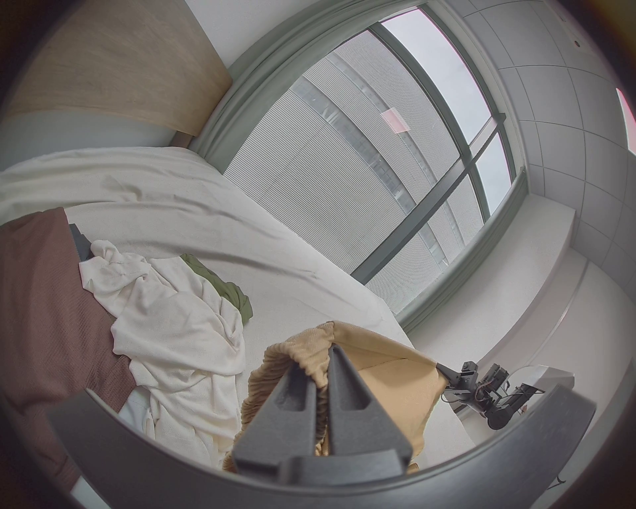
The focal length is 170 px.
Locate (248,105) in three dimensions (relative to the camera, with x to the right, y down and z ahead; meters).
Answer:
(-0.378, -0.807, 0.708)

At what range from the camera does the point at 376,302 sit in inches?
50.63

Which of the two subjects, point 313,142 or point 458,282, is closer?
point 313,142

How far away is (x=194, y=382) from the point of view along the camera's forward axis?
0.130 m

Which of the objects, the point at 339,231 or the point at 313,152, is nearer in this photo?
the point at 313,152

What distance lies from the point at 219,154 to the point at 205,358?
1.065m

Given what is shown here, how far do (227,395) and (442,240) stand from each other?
1.890m

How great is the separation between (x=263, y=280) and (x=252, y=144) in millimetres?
938

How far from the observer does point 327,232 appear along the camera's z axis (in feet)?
4.256

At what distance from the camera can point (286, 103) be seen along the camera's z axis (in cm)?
86.1

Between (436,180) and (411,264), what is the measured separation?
2.648ft

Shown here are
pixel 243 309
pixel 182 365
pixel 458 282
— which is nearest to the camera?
pixel 182 365

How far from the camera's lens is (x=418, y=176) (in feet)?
4.086

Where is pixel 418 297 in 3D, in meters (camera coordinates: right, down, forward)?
(1.063, 0.460, 1.636)

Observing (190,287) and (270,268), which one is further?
(270,268)

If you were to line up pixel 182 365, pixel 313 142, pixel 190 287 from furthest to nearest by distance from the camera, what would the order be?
pixel 313 142, pixel 190 287, pixel 182 365

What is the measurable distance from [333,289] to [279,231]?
408 millimetres

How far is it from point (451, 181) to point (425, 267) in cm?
84.7

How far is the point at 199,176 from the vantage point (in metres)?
0.613

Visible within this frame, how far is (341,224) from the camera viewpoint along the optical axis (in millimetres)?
1298

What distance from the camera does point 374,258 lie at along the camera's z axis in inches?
57.50

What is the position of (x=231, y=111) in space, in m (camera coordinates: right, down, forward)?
(-0.475, -0.784, 0.708)

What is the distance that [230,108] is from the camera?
2.287 ft
